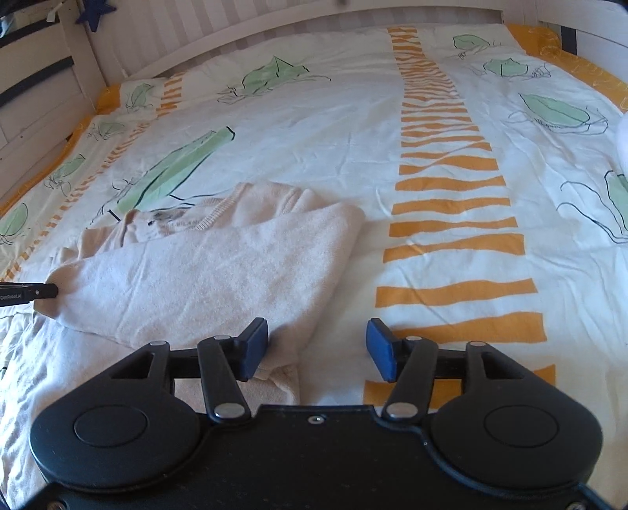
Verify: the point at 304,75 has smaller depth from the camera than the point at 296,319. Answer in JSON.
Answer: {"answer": false}
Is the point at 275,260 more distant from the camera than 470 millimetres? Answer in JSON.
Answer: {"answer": false}
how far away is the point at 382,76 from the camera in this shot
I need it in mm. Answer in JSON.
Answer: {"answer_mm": 551}
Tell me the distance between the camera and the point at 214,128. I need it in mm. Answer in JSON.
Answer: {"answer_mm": 557}
